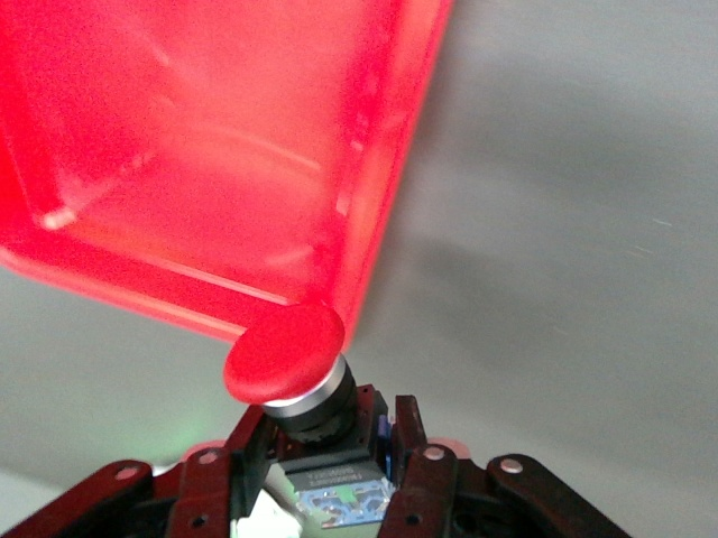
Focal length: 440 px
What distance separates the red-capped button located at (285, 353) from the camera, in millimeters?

Maybe 122 mm.

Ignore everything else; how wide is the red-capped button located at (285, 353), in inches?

I'd estimate 1.5 in.

